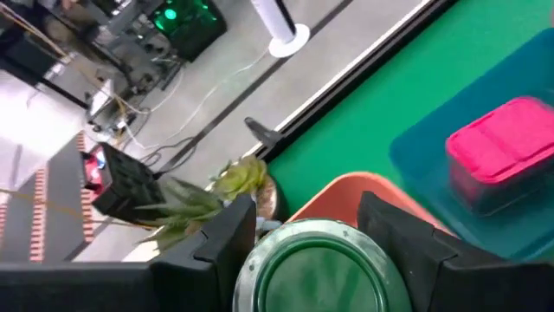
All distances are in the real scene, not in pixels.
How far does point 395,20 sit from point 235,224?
198.1cm

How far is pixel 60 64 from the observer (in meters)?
3.071

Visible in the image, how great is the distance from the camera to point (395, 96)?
37.1 centimetres

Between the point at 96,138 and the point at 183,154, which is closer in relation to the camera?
the point at 183,154

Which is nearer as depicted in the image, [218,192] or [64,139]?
[218,192]

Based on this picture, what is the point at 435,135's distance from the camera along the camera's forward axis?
28.4 cm

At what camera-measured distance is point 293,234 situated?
3.01 inches

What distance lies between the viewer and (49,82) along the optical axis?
2.892 meters

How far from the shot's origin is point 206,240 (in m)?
0.068

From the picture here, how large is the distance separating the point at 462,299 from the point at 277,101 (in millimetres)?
1838

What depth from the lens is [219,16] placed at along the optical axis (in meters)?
2.742

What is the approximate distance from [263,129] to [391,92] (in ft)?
0.599

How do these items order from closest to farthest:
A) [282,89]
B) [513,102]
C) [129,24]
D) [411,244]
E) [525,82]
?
1. [411,244]
2. [513,102]
3. [525,82]
4. [282,89]
5. [129,24]

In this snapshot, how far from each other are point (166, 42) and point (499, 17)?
2875 millimetres

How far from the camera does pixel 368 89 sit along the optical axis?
1.298ft

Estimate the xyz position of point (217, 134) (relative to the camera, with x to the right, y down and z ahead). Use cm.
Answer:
(-43.6, -17.3, 197.3)

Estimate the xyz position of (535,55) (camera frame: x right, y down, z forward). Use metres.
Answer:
(0.247, -0.100, 0.269)
